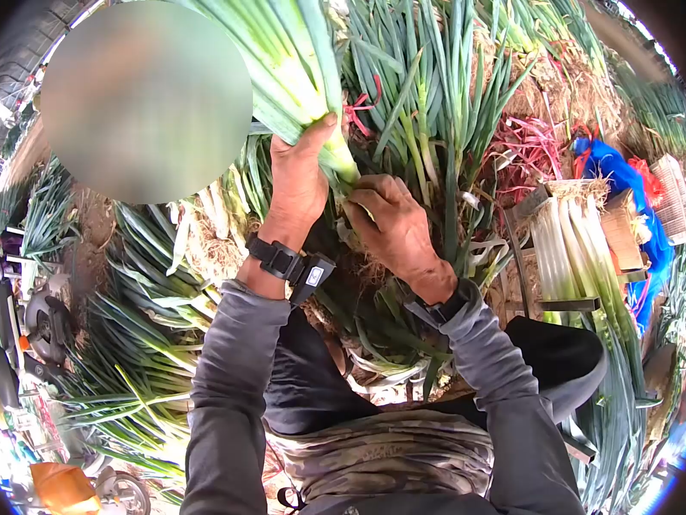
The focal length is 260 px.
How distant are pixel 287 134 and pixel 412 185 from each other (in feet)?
1.88

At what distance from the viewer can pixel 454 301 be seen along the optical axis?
0.31m

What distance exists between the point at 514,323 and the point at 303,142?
777 mm

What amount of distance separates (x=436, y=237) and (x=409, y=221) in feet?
1.52

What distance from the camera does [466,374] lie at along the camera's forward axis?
319 mm

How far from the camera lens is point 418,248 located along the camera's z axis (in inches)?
12.36

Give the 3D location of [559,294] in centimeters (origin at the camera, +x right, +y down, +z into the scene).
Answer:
(51.8, 8.3, 46.8)

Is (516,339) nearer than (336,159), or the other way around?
(336,159)

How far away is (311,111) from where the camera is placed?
262 millimetres

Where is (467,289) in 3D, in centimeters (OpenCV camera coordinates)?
(16.7, 4.2, 32.3)

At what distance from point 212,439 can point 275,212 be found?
261 millimetres

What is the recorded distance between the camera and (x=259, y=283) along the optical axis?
0.29 meters

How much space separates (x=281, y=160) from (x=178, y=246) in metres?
0.60

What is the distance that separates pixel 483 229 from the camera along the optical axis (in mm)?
764

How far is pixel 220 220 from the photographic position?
595 mm

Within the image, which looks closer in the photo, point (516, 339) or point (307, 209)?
point (307, 209)

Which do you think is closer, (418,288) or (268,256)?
(268,256)

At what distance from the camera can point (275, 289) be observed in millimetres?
305

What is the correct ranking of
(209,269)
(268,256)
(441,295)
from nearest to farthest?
(268,256) → (441,295) → (209,269)

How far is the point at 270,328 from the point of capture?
30.7 cm

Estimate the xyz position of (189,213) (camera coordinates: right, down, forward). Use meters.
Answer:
(-0.408, -0.120, 0.610)

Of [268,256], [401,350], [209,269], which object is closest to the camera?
[268,256]

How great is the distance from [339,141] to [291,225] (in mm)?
120
